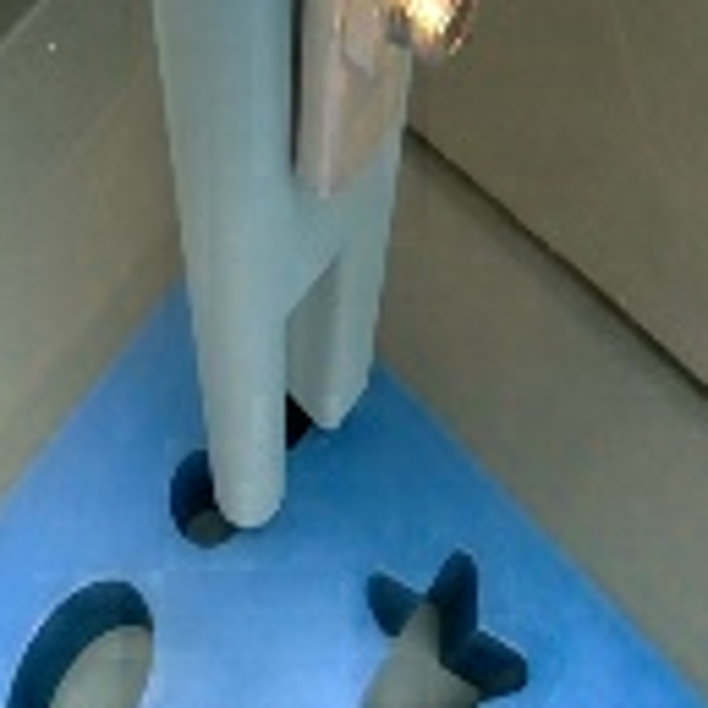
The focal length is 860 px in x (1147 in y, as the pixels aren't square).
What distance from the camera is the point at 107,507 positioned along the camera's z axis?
24.3 centimetres

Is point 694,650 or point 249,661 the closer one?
point 249,661

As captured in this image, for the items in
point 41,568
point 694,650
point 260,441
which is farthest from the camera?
point 694,650

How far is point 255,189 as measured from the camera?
0.469 feet

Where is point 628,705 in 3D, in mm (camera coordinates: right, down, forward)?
(72, 70, 246)

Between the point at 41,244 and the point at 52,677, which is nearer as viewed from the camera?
the point at 52,677

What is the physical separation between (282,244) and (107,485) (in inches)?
4.43

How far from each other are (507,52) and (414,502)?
0.471ft

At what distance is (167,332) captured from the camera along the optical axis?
0.26 metres

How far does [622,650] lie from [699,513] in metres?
0.09

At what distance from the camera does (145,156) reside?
0.34 metres

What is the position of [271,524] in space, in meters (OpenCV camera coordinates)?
(-0.024, 0.036, 0.249)

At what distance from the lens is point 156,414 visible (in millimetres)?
254

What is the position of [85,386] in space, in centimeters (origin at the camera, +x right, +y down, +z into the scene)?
(-9.8, 0.9, 30.4)

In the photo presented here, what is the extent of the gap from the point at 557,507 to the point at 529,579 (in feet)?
0.21

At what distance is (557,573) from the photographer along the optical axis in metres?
0.26

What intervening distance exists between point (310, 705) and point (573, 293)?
0.17 metres

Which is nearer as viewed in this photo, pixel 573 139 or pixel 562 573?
pixel 562 573

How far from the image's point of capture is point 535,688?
0.24m

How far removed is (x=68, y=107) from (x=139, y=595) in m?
0.17

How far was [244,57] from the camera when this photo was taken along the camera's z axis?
0.12 meters

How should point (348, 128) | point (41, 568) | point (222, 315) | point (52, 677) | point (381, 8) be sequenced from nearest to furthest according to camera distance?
point (381, 8) < point (348, 128) < point (222, 315) < point (41, 568) < point (52, 677)

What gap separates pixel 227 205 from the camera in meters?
0.14
